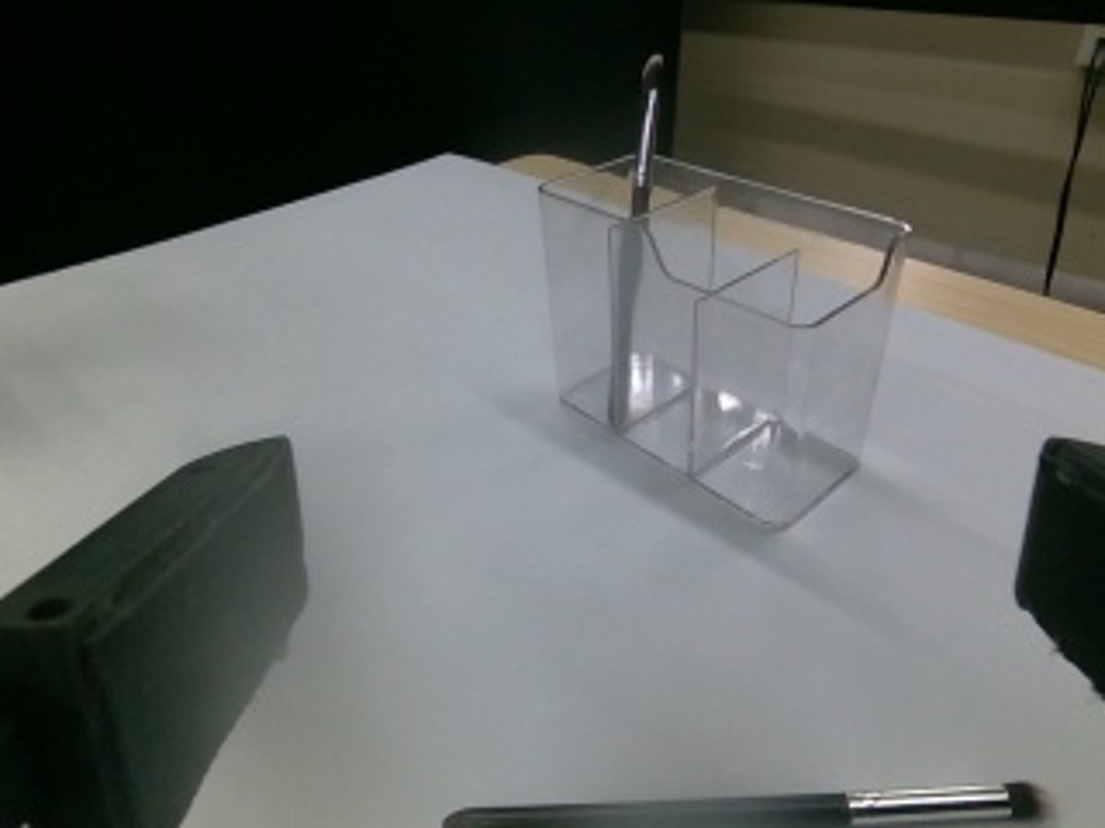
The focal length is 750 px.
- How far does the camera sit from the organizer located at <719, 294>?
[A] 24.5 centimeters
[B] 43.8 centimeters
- A
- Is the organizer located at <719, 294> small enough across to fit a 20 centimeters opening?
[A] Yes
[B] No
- A
